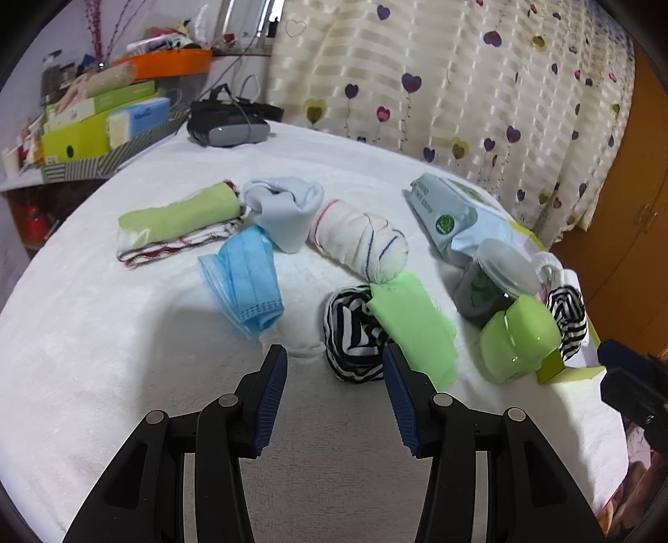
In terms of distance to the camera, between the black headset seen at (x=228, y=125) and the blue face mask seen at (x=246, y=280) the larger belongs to the black headset.
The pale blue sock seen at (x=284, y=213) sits fifteen centimetres from the camera.
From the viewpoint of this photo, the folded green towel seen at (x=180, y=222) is sixteen centimetres away.
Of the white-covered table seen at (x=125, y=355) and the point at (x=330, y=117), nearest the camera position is the white-covered table seen at (x=125, y=355).
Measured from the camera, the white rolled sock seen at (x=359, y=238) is eighteen centimetres away.
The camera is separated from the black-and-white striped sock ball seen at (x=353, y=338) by fourteen centimetres.
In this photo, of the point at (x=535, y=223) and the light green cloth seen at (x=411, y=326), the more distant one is the point at (x=535, y=223).
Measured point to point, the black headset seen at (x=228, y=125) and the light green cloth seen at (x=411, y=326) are thirty-nine centimetres apart.
